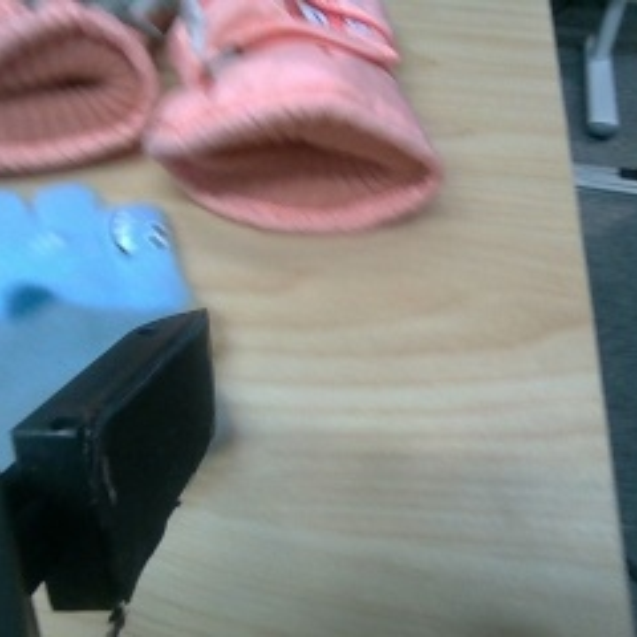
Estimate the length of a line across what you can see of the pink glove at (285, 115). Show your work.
Real size: about 8.6 cm
Edges: (155, 115), (415, 115)
Size in the image = 415 - 155 = 260 px
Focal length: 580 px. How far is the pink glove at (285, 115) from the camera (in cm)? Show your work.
Depth = focal length * real size / size in the image = 580 * 8.6 / 260 = 19.2 cm
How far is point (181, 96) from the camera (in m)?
0.192
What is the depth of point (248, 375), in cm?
16.4
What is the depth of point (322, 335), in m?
0.174
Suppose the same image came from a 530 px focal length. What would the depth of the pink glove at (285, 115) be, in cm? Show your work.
Depth = focal length * real size / size in the image = 530 * 8.6 / 260 = 17.5 cm
